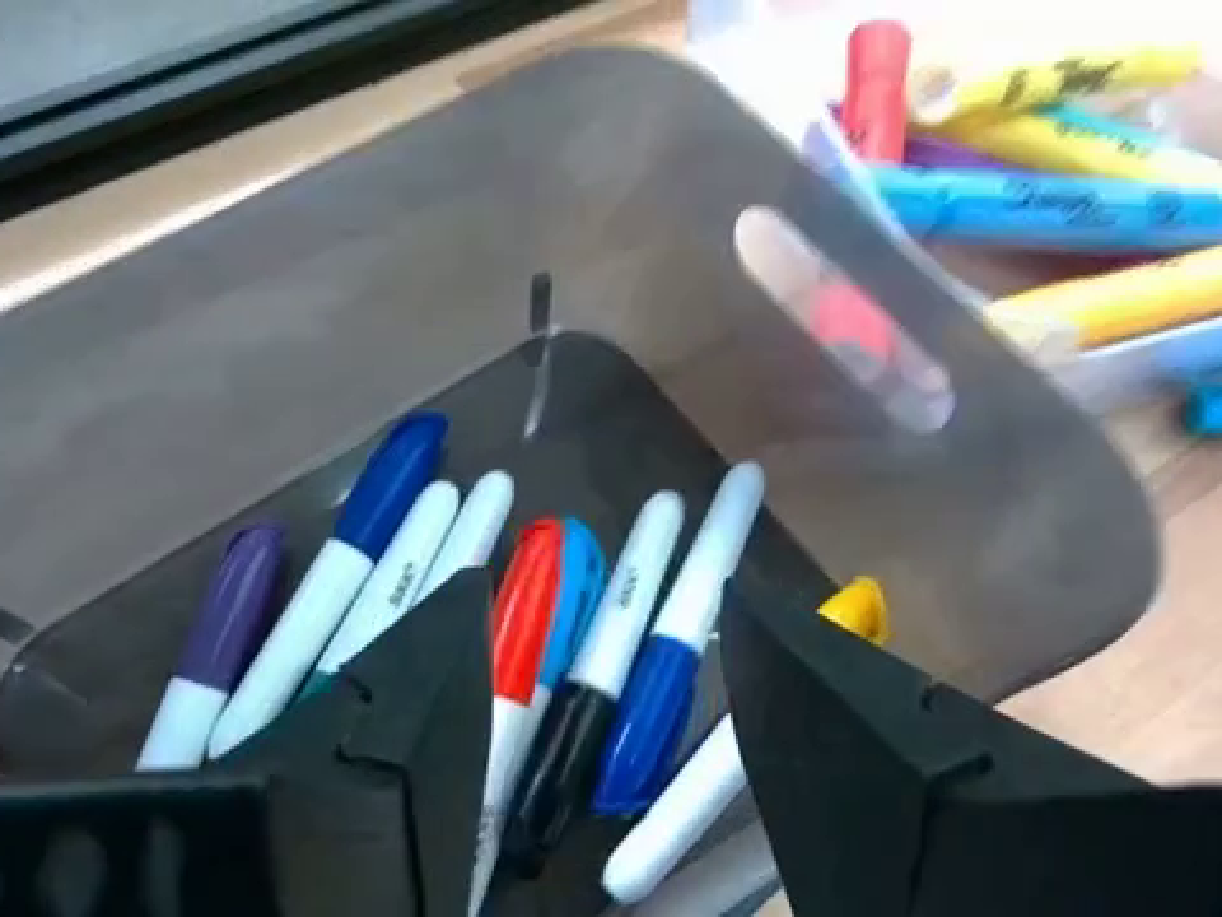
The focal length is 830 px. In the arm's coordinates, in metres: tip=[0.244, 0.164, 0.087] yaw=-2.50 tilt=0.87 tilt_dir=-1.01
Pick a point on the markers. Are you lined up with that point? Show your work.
Markers: at (561, 625)
Going straight down, the gripper lands at: (560, 723)
Offset right in the image ≈ 0.000 m
Offset up in the image ≈ 0.020 m
Image right, in the arm's axes = (cos(yaw), sin(yaw)) = (cos(-2.50), sin(-2.50)) = (-0.801, -0.598)
Image up, in the arm's axes = (-sin(yaw), cos(yaw)) = (0.598, -0.801)
Move = offset right × image right + offset up × image up = 0.000 × (-0.801, -0.598) + 0.020 × (0.598, -0.801) = (0.012, -0.016) m
New position = tip + move = (0.244, 0.164) + (0.012, -0.016) = (0.256, 0.148) m
Distance to move = √(0.012² + (-0.016)²) = 0.02000 m
Lined up (within 0.02 m)? 0.02000 ≥ 0.02, so no
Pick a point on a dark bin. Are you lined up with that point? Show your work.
Dark bin: at (487, 360)
Going straight down, the gripper lands at: (560, 723)
Offset right in the image ≈ -0.018 m
Offset up in the image ≈ 0.096 m
Image right, in the arm's axes = (cos(yaw), sin(yaw)) = (cos(-2.50), sin(-2.50)) = (-0.801, -0.598)
Image up, in the arm's axes = (-sin(yaw), cos(yaw)) = (0.598, -0.801)
Move = offset right × image right + offset up × image up = -0.018 × (-0.801, -0.598) + 0.096 × (0.598, -0.801) = (0.072, -0.066) m
New position = tip + move = (0.244, 0.164) + (0.072, -0.066) = (0.316, 0.098) m
Distance to move = √(0.072² + (-0.066)²) = 0.098 m
Lined up (within 0.02 m)? 0.098 ≥ 0.02, so no
